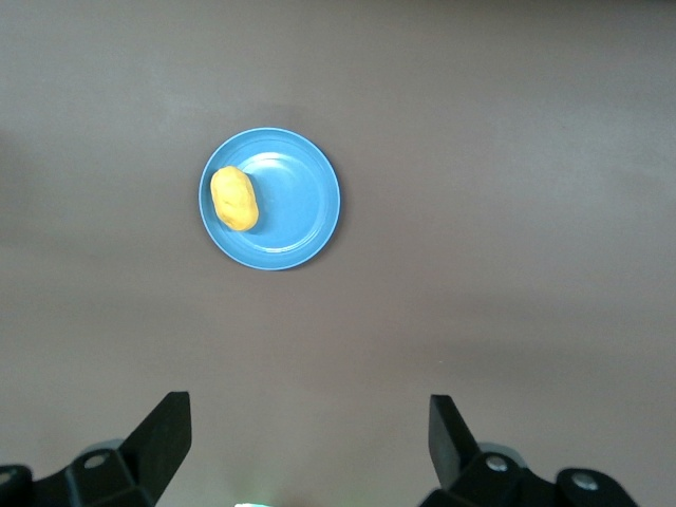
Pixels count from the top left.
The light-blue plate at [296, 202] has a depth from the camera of 59 cm.
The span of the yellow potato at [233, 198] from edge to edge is 6 cm.
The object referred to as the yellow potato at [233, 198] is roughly 9 cm long.
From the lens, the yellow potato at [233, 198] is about 54 cm away.
